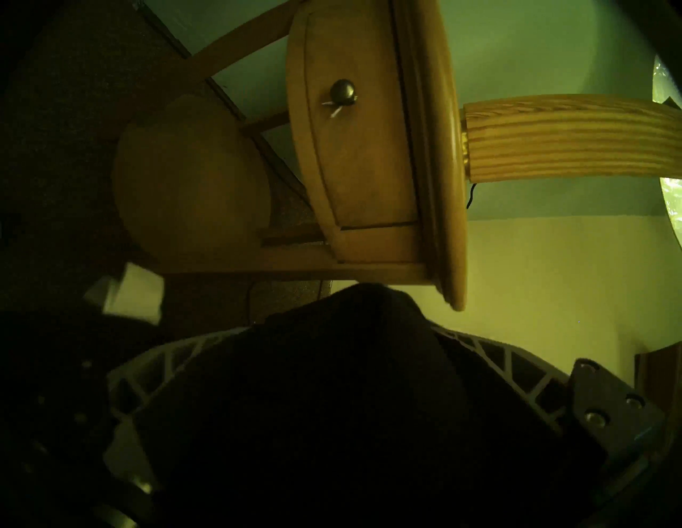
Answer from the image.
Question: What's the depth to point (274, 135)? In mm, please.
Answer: Looks like 849 mm.

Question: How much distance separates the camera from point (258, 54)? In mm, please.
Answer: The depth is 590 mm.

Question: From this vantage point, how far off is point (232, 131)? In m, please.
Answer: 0.62 m or so.

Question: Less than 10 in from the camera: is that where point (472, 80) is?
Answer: No.

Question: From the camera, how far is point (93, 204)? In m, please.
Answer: 0.42 m from the camera.

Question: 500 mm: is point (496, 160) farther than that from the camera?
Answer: No.

